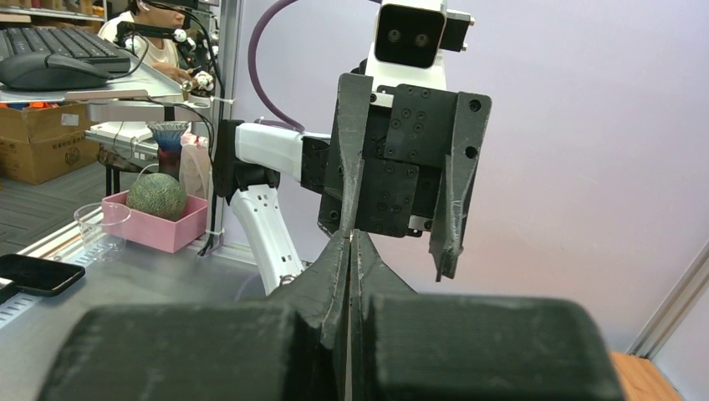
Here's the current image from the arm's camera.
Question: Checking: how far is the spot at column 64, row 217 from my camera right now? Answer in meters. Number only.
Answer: 2.13

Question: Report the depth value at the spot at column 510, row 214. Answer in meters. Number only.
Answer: 0.74

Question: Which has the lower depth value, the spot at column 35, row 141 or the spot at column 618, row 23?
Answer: spot at column 618, row 23

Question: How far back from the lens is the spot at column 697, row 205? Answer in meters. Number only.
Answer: 0.70

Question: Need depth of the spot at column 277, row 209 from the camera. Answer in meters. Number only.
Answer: 0.55

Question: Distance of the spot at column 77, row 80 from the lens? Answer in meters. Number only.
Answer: 0.41

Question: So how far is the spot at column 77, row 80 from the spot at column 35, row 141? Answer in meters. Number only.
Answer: 2.56

